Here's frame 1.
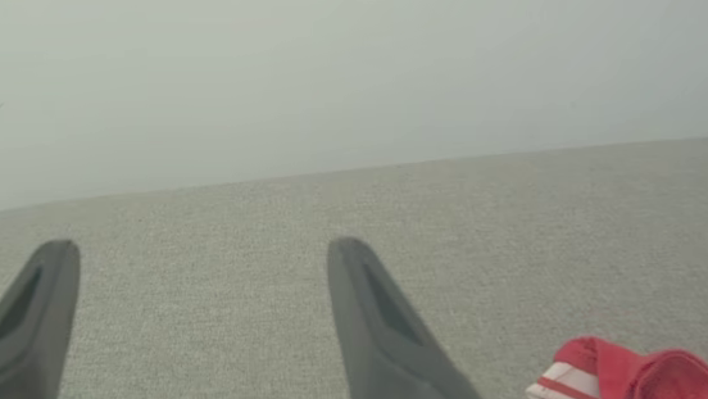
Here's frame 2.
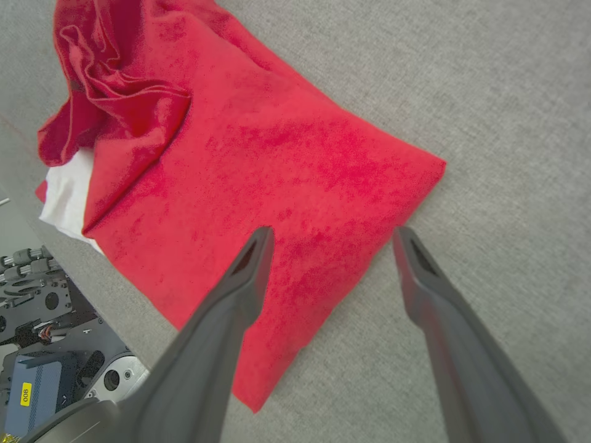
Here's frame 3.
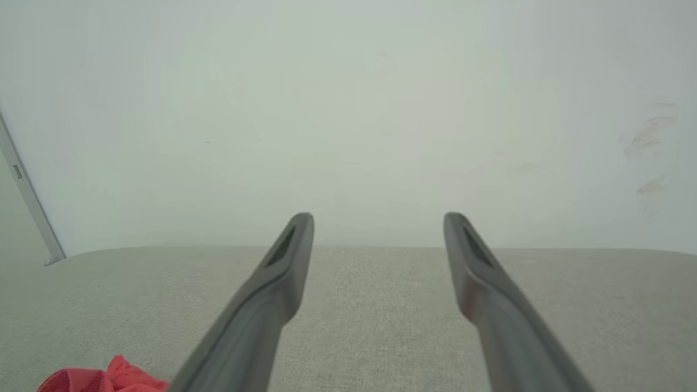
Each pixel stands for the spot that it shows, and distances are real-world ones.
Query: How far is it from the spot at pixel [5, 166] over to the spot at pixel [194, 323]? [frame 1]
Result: It's about 19.7 inches.
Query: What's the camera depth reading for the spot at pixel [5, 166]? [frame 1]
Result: Approximately 27.5 inches.
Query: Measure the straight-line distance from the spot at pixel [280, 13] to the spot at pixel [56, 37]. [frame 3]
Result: approx 22.0 inches
